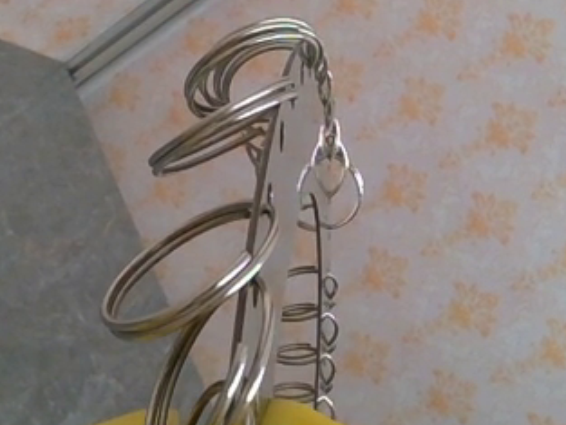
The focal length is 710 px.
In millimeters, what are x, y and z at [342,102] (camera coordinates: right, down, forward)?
(66, -125, 810)

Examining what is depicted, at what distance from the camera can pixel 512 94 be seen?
75.1cm

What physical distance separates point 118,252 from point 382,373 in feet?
1.020

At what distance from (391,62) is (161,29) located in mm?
293

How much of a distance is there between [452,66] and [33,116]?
0.451 m

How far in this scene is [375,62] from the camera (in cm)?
79.9

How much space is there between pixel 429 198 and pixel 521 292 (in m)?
0.129

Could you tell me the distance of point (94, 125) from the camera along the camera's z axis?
3.022ft

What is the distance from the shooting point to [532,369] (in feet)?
2.415

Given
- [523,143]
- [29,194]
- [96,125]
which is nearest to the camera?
[29,194]

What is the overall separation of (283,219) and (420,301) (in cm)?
70.2

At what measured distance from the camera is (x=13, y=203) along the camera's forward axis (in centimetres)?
63.6

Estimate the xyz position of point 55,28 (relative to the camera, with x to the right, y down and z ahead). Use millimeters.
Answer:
(-275, -223, 826)

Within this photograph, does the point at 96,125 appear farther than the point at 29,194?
Yes

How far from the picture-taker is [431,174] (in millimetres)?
775

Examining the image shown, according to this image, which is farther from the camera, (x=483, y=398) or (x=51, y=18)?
(x=51, y=18)

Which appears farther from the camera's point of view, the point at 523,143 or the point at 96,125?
the point at 96,125

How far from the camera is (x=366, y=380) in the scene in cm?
78.7

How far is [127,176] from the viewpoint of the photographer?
902 mm

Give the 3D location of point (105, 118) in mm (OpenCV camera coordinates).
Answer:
(-234, -124, 917)

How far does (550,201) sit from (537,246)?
46 mm

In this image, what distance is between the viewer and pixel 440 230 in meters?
0.769

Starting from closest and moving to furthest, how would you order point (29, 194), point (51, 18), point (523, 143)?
point (29, 194) → point (523, 143) → point (51, 18)
